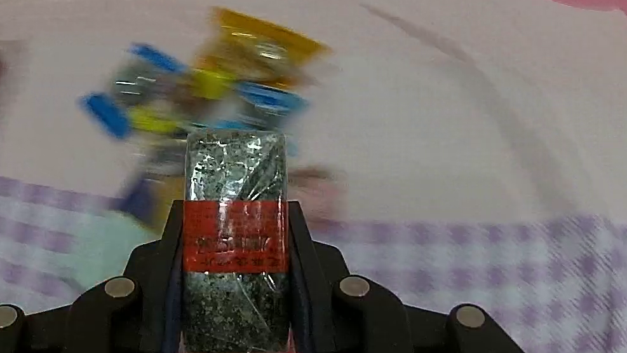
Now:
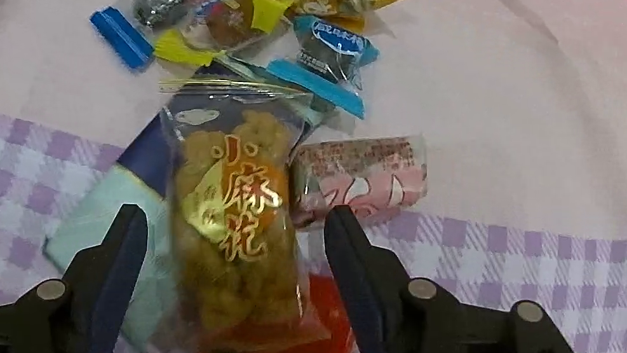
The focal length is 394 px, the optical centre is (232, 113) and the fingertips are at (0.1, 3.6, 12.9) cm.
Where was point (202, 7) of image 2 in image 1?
[163, 86]
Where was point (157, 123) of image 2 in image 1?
[139, 177]
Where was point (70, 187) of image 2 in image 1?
[81, 231]
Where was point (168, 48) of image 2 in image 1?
[142, 120]
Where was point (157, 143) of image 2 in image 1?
[141, 192]
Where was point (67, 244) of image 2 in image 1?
[85, 272]
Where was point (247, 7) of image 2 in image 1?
[195, 84]
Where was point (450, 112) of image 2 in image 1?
[370, 140]
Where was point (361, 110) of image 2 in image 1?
[294, 151]
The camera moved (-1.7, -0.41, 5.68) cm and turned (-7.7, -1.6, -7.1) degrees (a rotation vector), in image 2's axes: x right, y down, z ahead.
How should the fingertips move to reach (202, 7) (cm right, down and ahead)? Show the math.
Same point in image 1: (163, 86)
Lens distortion: small
Without the rotation = (163, 86) rotated by (7.7, 1.6, 7.1) degrees = (180, 24)
Parallax in x = 180 - 202 = -22 px
Pixels from centre = 180 - 232 = -52 px
Depth = (focal length × move right - pixels from centre × move ahead) / parallax = (394 × (-1.7) - (-52) × 5.68) / (-22) = (-669.8 - (-295.36)) / (-22) = -374.44 / (-22) = 17.0 cm
Right of the camera = (x - centre x) × depth / focal length = (202 - 232) × 17.0 / 394 = -1.3 cm
Down from the camera = (y - centre y) × depth / focal length = (7 - 113) × 17.0 / 394 = -4.6 cm
Offset = (right, down, depth) - fingertips = (-1.3, -4.6, 17.0) - (0.1, 3.6, 12.9) = (-1.4, -8.2, 4.1) cm
Would the fingertips close on that exact spot? no
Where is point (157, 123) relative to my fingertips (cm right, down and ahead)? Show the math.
Same point in image 1: (139, 177)
Lens distortion: too large to triangulate
Estimated depth ≈ 15.5 cm
Right of the camera = (x - centre x) × depth / focal length = (157 - 232) × 15.5 / 394 = -3.0 cm
Down from the camera = (y - centre y) × depth / focal length = (123 - 113) × 15.5 / 394 = 0.4 cm
Offset = (right, down, depth) - fingertips = (-3.0, 0.4, 15.5) - (0.1, 3.6, 12.9) = (-3.1, -3.2, 2.6) cm
Would the fingertips close on that exact spot? no
